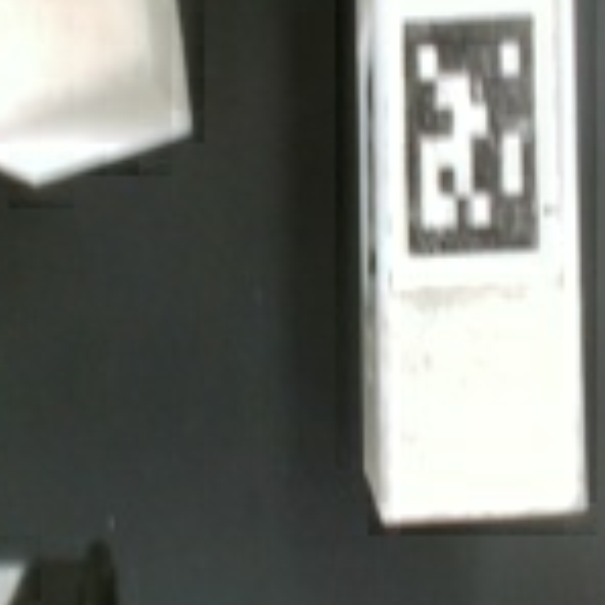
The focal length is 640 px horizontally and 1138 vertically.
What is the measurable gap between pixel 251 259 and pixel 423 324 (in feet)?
0.143

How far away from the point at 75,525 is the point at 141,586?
0.014 meters

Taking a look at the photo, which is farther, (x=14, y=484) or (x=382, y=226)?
(x=14, y=484)

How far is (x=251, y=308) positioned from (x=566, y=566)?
6.6 centimetres

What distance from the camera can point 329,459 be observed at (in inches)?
4.81

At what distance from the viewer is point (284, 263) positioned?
12.3cm

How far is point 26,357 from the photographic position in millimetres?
123

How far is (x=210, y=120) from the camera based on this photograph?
123 millimetres

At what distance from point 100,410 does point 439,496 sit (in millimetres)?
66

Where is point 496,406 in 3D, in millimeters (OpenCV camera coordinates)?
(27, 8, 89)

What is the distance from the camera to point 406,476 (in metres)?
0.089

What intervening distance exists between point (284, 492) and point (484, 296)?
0.160 feet

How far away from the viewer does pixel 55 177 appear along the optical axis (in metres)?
0.123

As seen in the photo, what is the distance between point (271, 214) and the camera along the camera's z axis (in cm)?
12.3

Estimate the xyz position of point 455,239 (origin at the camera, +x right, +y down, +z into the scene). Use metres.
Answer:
(0.021, -0.005, 0.089)

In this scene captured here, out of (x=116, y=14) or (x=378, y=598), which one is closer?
(x=116, y=14)

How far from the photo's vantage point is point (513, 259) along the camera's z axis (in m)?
0.089

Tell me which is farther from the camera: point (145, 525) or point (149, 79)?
point (145, 525)

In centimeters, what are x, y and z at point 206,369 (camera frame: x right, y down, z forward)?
(-1.8, 0.7, 12.3)

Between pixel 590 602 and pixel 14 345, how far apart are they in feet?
0.366

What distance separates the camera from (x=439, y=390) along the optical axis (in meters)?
0.089
